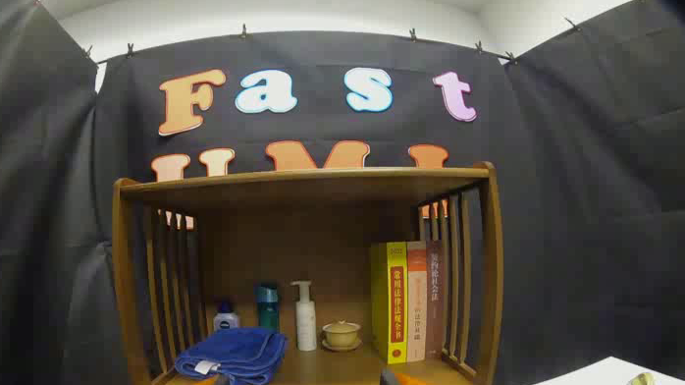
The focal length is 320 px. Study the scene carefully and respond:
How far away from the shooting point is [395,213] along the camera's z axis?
0.877 meters

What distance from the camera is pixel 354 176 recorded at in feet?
1.489

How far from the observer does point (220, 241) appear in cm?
81.9

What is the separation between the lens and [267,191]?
0.527 metres

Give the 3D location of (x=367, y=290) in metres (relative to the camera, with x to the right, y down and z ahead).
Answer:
(0.072, 0.302, 0.823)

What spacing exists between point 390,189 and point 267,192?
218 mm

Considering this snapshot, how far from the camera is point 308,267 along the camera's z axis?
2.702 ft

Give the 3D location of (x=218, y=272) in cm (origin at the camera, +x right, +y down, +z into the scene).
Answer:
(-34.2, 24.6, 79.8)

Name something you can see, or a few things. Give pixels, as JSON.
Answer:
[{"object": "small lidded cup", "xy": [342, 334]}, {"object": "folded blue towel", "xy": [234, 356]}, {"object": "pump dispenser", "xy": [305, 315]}]

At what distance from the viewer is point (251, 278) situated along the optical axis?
80.4 cm

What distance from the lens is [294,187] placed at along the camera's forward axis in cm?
50.3

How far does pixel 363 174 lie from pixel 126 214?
381mm

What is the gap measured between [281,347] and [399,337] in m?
0.265

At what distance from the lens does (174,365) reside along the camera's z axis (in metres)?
0.512
